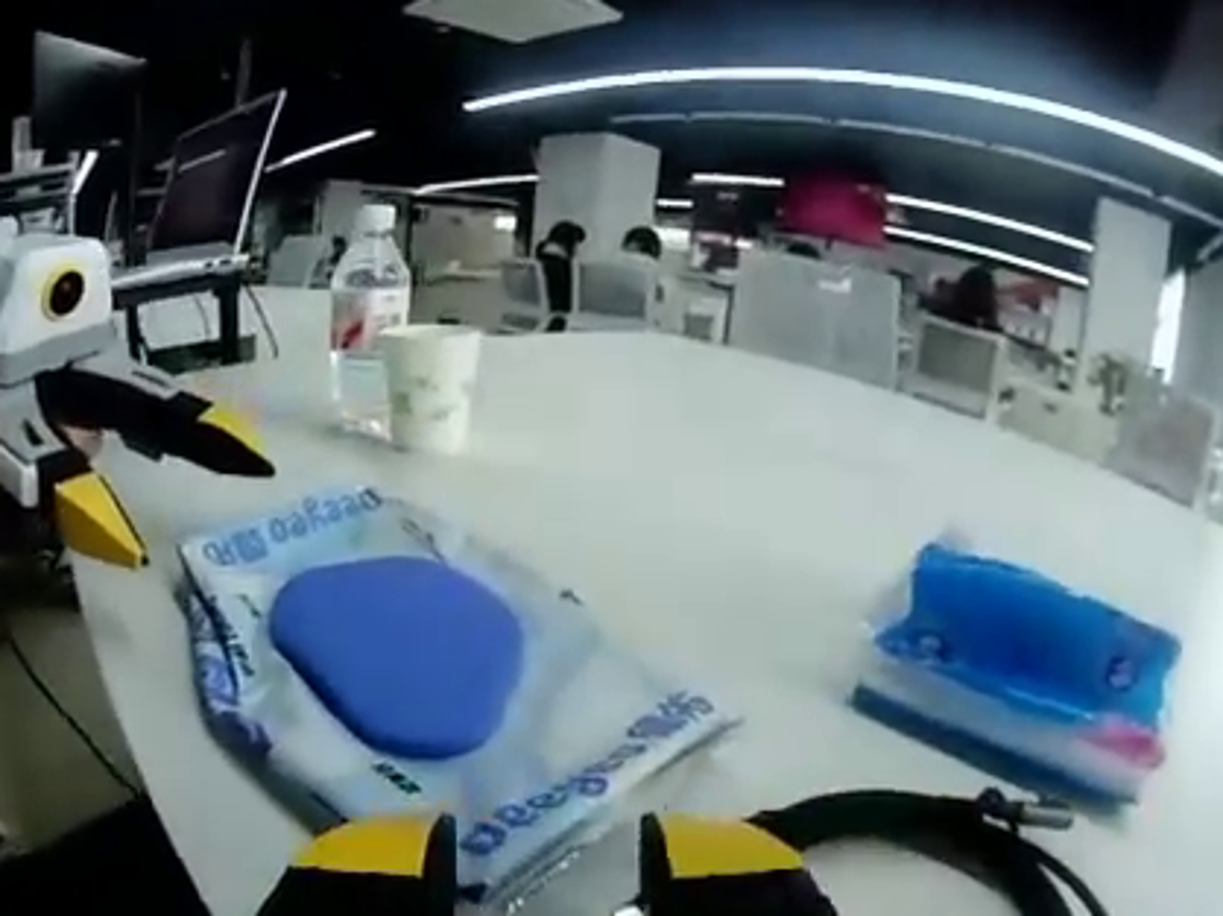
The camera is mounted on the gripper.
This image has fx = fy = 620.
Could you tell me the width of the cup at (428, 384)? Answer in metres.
0.061
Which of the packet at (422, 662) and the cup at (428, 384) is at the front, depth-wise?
packet
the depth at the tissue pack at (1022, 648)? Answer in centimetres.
17.9
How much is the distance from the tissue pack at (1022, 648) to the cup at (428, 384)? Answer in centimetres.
37.0
